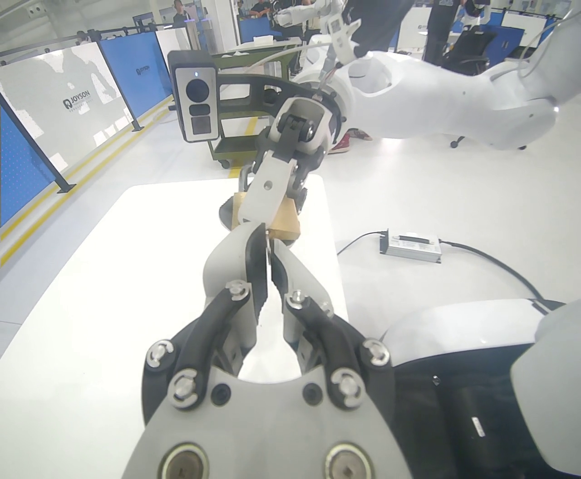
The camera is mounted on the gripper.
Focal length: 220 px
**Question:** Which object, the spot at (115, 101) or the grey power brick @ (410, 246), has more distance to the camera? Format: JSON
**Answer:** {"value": "spot at (115, 101)"}

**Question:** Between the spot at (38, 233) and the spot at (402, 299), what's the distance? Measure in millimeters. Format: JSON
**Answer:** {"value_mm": 2552}

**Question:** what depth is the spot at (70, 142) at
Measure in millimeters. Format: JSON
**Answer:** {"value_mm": 2009}

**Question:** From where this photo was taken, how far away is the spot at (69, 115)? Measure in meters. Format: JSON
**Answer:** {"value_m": 1.967}

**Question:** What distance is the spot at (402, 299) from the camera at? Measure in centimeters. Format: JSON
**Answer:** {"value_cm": 97.4}

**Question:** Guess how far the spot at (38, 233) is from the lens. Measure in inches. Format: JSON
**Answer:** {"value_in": 62.5}

